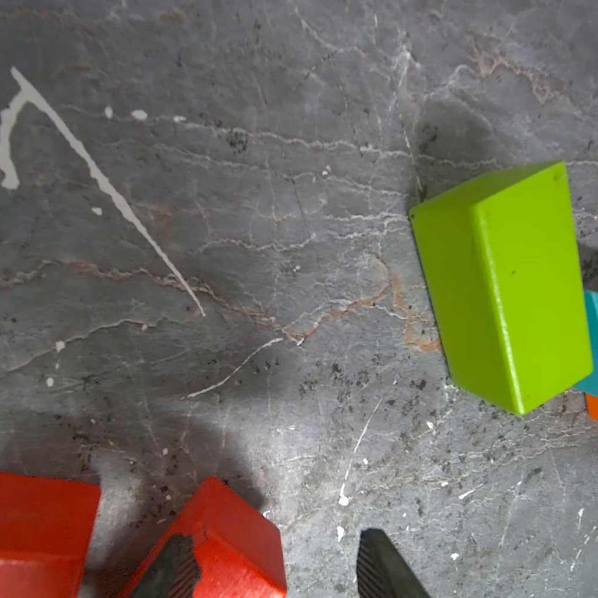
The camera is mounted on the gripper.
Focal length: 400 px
left or right for the green block at (495, 231)
Tell me briefly. -> From what I can see, right.
how far is the red block at (11, 551) away from the gripper tips
Tell me briefly. -> About 59 mm from the red block at (11, 551).
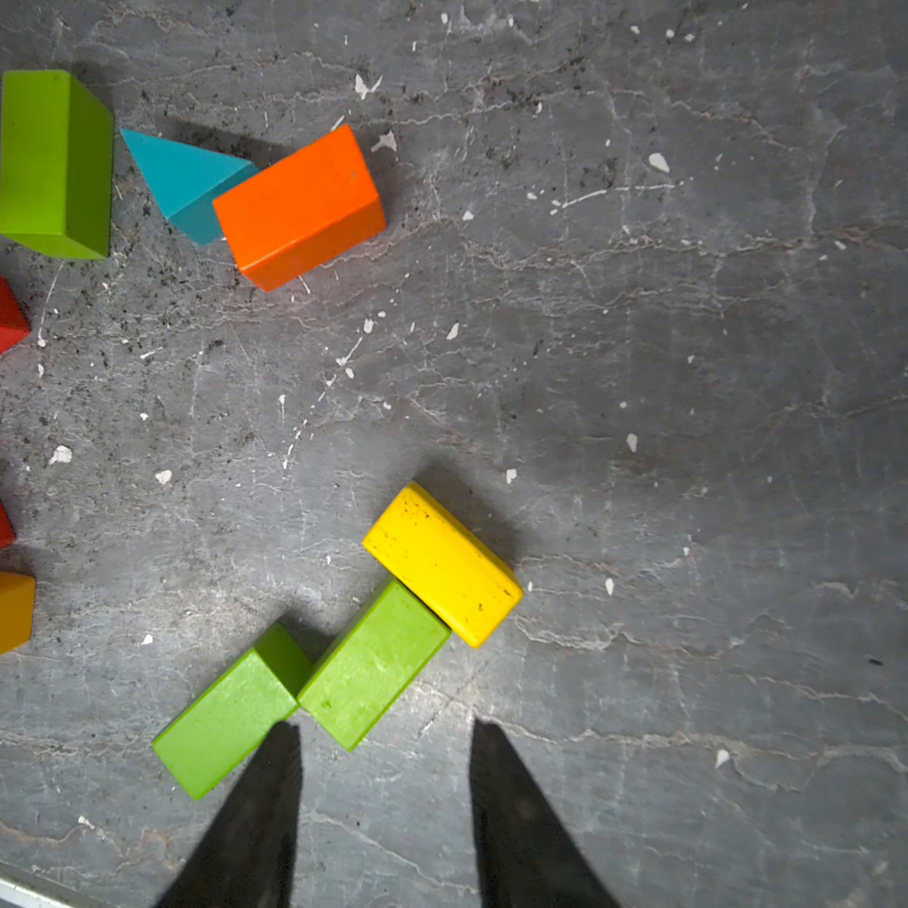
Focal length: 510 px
left or right for the green block at (57, 134)
Tell me briefly. -> From what I can see, left.
how far is the orange block at (304, 209) away from the gripper tips
Tell me briefly. -> About 170 mm from the orange block at (304, 209).
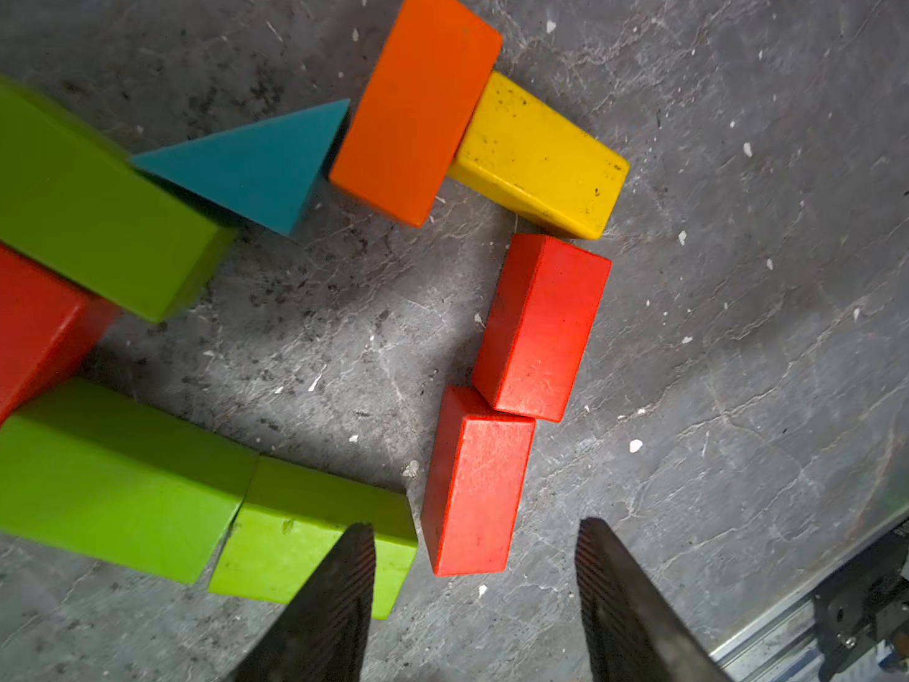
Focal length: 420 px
left or right for the teal triangle at (256, 167)
Tell me briefly. -> From what I can see, left.
how far is the orange block at (416, 107) away from the gripper tips
Tell me briefly. -> About 110 mm from the orange block at (416, 107).
